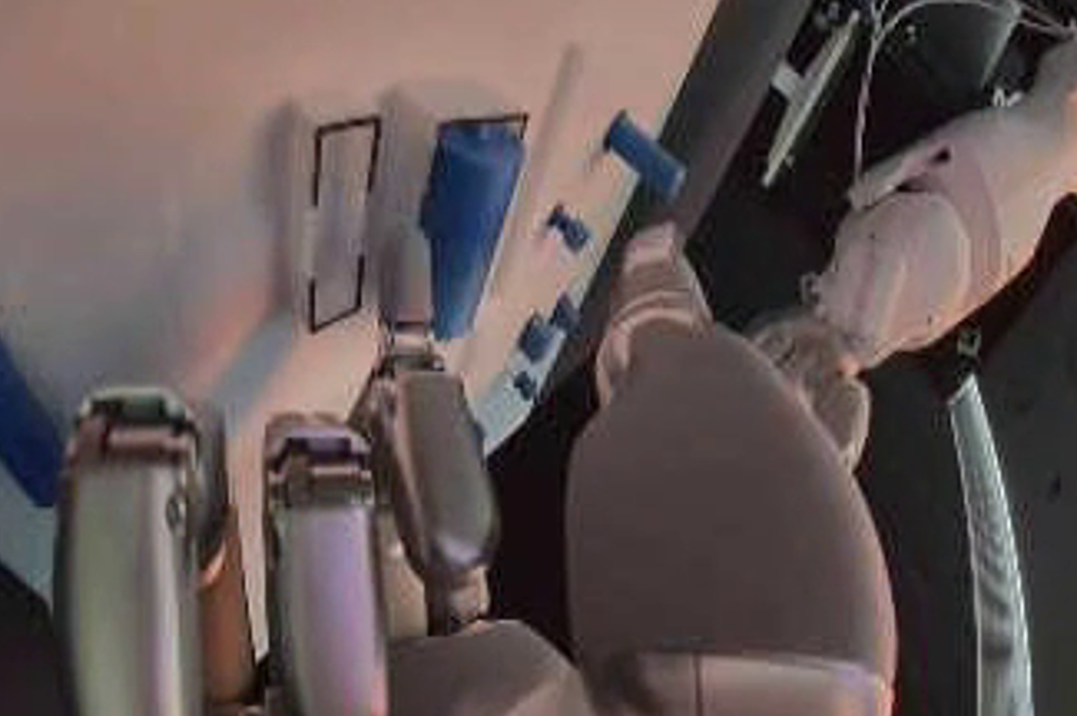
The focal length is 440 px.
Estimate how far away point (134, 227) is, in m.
0.077
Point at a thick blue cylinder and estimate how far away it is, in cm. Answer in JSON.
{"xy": [472, 174], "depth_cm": 11.8}
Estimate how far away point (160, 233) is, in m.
0.084
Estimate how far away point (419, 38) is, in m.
0.108
